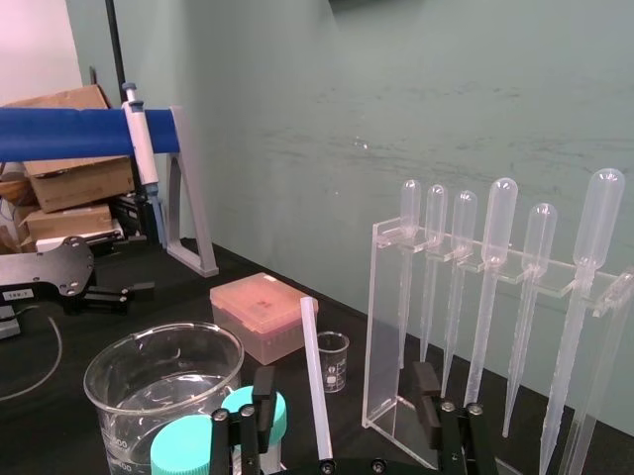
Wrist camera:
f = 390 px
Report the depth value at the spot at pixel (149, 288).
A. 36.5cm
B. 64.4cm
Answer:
A
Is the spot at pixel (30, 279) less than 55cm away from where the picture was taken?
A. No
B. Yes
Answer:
B
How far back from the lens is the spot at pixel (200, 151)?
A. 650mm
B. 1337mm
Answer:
B
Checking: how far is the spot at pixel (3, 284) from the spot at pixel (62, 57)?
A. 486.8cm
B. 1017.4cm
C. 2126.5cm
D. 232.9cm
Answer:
D
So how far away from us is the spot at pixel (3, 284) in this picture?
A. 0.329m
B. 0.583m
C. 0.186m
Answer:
A
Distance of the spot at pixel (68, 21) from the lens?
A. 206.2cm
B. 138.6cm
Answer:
A
